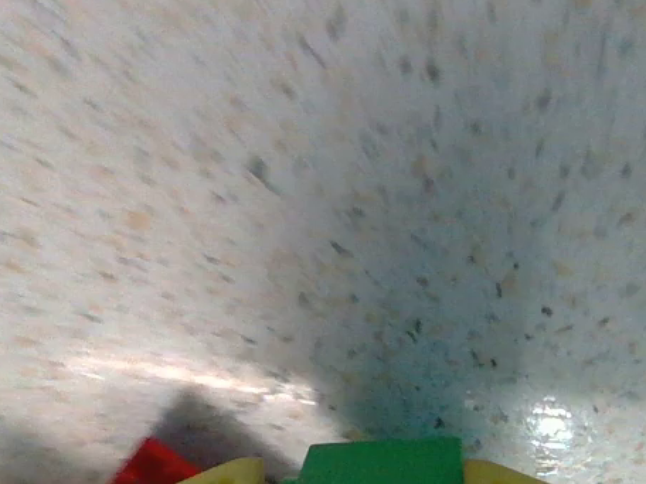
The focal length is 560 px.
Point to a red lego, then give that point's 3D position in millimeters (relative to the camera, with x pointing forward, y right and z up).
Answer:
[149,471], at (114, -36, -48)

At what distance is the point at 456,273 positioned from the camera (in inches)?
4.02

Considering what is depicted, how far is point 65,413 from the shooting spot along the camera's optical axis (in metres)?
0.12

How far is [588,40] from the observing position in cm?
8.9

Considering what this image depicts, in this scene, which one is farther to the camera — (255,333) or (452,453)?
(255,333)

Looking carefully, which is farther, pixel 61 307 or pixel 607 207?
pixel 61 307

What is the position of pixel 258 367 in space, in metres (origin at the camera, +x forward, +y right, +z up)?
(0.114, -0.013, -0.026)

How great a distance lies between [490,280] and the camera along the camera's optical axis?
0.10 meters

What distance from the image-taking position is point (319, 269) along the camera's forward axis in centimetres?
10.6

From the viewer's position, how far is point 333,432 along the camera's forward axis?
0.377 ft

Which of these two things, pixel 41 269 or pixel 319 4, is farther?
pixel 41 269

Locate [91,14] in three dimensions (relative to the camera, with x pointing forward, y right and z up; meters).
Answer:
(0.102, -0.040, 0.039)

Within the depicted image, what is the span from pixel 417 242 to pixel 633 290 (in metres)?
0.04

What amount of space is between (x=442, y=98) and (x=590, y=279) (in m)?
0.04

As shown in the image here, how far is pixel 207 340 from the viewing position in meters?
0.11

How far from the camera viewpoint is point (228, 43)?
0.325 feet

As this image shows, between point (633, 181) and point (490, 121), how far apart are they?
0.088ft

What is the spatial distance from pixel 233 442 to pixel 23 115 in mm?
77
